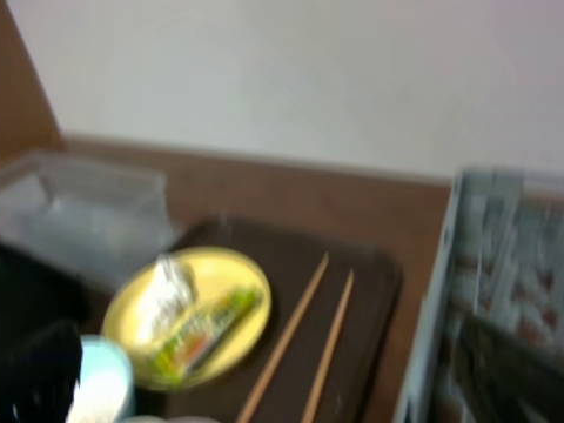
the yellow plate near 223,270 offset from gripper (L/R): 5.0 cm left
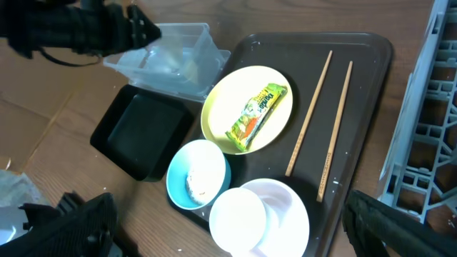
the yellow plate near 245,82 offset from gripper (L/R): 3.6 cm right
